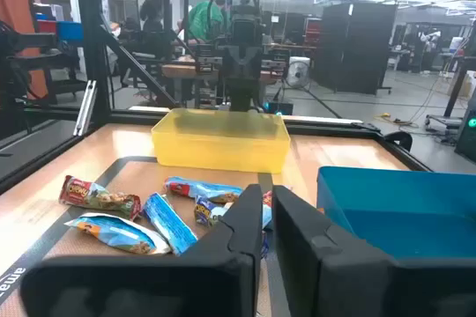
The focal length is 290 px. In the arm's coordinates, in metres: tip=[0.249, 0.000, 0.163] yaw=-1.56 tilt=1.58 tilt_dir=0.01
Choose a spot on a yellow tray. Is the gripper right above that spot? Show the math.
Yellow tray: at (204, 139)
Spot straight below the gripper: below the image
Error right in the image ≈ -0.066 m
Error up in the image ≈ 0.400 m
Image right, in the arm's axes = (cos(yaw), sin(yaw)) = (cos(-1.56), sin(-1.56)) = (0.011, -1.000)
Image up, in the arm's axes = (-sin(yaw), cos(yaw)) = (1.000, 0.011)
Move = error right × image right + error up × image up = -0.066 × (0.011, -1.000) + 0.400 × (1.000, 0.011) = (0.399, 0.070) m
Goal = tip + move = (0.249, 0.000) + (0.399, 0.070) = (0.648, 0.070) m
Distance to move = √(0.399² + 0.070²) = 0.405 m
Lined up (within 0.02 m)? 0.405 ≥ 0.02, so no
